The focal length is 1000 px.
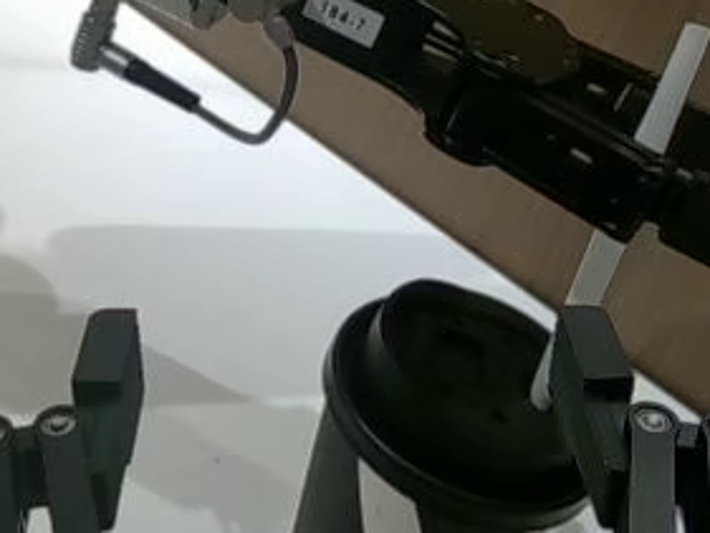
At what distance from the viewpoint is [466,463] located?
0.938 ft

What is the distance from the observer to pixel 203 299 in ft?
1.527

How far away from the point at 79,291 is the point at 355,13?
23.9cm

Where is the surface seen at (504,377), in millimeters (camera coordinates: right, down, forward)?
(44, 32, 307)

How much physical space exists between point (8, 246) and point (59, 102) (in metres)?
0.139

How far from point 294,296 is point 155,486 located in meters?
0.139

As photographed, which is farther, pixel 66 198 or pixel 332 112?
pixel 332 112

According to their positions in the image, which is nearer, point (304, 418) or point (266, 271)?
point (304, 418)

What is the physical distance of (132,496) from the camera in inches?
14.51

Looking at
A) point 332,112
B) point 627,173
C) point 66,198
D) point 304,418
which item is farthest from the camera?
point 332,112

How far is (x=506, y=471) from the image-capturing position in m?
0.287

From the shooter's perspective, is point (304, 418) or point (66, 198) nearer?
point (304, 418)

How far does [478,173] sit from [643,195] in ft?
1.074

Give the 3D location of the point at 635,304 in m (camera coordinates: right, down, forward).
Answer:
(0.143, 0.018, 0.526)

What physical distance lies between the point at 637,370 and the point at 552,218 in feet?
0.293

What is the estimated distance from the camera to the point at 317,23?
10.12 inches

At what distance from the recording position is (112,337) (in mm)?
164

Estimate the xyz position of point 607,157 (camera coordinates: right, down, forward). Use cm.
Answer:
(5.8, -2.5, 23.2)

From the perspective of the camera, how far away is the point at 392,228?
1.854 ft

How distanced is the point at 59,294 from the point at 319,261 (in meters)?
0.140

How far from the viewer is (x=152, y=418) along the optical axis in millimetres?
400

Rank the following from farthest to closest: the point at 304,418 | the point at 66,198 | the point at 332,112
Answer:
the point at 332,112 → the point at 66,198 → the point at 304,418

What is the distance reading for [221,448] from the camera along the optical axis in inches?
15.74
